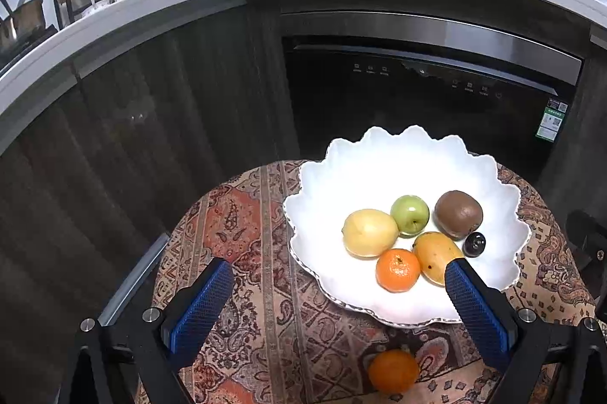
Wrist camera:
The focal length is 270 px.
Please work out how wide the orange at (397, 266) is. I need it in centimetres. Answer: 5 centimetres
Work out which of the round green apple at (409, 210) and the patterned woven cloth at (278, 378) is closer to the camera. Answer: the patterned woven cloth
distance camera the orange at (397, 266)
I need it in centimetres. Answer: 26 centimetres
Estimate, in the real 3D scene, the distance from the round green apple at (409, 210) to the patterned woven cloth at (278, 378). I need it in centimetres. Answer: 24 centimetres
